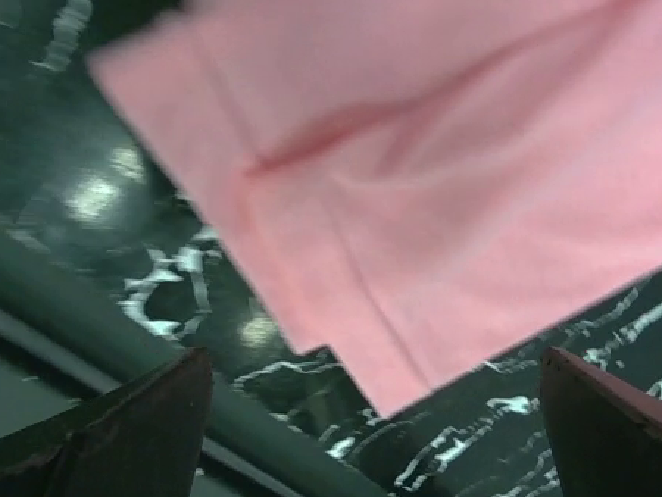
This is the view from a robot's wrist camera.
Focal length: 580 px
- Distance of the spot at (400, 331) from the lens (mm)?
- 215 mm
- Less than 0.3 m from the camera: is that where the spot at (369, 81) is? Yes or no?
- yes
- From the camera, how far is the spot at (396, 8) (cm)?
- 16 cm
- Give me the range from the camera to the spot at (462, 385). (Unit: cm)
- 25 cm
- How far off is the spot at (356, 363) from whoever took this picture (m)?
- 0.22 m
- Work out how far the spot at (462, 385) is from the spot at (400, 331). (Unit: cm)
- 6 cm
